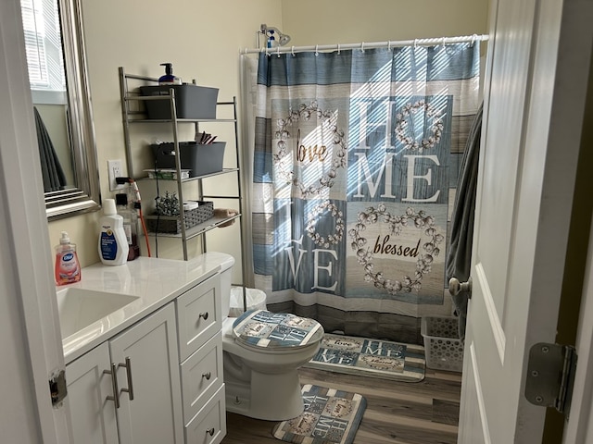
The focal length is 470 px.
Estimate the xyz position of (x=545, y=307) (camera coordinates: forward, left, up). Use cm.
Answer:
(63, -33, -11)

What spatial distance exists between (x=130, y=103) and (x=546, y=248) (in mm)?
1795

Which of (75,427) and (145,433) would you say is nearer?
(75,427)

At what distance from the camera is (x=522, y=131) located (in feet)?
2.53

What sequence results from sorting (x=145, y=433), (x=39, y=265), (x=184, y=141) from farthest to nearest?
(x=184, y=141)
(x=145, y=433)
(x=39, y=265)

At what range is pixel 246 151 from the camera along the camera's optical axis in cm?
309

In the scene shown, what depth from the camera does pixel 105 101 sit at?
6.09 feet

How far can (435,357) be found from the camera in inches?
108

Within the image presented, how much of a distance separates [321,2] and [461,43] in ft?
3.53

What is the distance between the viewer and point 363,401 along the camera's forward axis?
2.43 meters

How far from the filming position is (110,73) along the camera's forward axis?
1.87m

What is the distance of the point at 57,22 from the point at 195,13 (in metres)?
0.91

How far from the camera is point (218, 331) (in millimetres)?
1939

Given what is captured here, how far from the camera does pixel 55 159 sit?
5.51ft

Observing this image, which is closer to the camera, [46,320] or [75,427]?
[46,320]

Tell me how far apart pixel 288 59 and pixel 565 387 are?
2.66 meters

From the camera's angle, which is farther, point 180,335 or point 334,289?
point 334,289

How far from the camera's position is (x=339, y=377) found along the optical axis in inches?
105

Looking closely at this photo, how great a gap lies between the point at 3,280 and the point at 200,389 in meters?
1.25

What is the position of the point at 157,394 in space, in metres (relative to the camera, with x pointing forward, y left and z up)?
(1.55, 0.45, -0.57)

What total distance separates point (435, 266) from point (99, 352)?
6.97ft

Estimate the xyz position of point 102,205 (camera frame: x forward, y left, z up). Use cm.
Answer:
(185, 76, 6)

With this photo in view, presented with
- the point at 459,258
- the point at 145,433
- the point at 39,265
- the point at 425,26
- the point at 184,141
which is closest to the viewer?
the point at 39,265
